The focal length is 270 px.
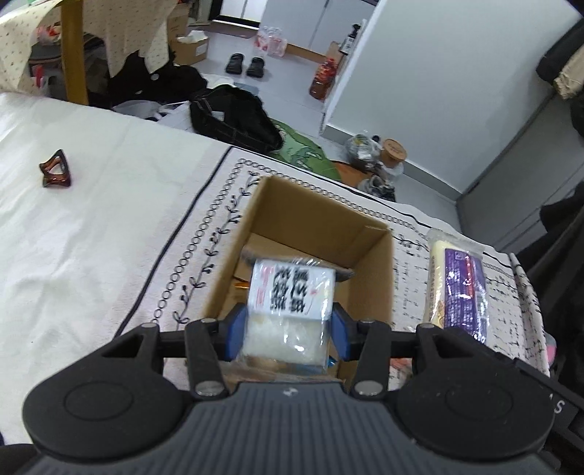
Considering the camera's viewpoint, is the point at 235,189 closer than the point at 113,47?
Yes

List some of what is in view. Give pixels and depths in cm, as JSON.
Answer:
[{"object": "white sesame-cake packet", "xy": [290, 309], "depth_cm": 13.4}, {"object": "open cardboard box", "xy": [369, 278], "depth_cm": 29.3}]

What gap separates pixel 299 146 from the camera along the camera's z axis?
1.21m

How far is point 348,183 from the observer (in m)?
1.17

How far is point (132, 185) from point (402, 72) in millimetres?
1189

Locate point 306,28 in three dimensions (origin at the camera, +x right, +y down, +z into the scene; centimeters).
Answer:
(14.2, -180.4, 175.1)

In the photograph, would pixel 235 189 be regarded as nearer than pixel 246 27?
Yes

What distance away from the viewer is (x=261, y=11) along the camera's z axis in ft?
6.54

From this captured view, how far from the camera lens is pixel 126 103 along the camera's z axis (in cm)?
94.2

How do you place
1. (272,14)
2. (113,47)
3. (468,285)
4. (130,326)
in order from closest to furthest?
1. (468,285)
2. (130,326)
3. (113,47)
4. (272,14)

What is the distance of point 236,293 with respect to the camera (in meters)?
0.29

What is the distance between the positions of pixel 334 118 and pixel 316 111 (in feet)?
0.79

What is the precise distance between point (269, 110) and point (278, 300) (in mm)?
1410

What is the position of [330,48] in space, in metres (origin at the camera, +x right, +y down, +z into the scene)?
(0.286, -1.359, 1.528)

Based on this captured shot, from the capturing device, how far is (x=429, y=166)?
1.32 meters

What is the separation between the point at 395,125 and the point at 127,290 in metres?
1.34

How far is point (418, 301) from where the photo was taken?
36.0cm

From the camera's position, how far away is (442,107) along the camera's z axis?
3.402 feet
